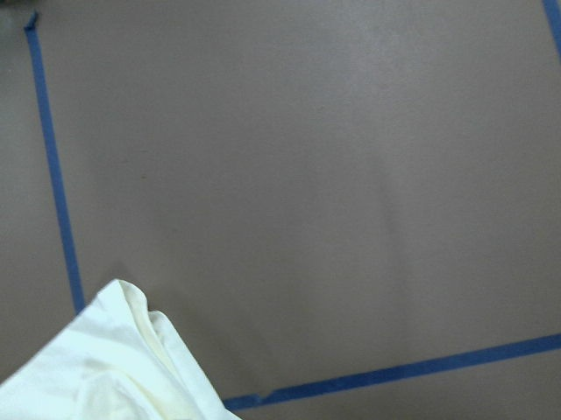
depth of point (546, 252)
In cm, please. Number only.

27.9

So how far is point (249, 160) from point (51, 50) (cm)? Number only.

20.3

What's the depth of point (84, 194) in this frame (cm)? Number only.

33.4

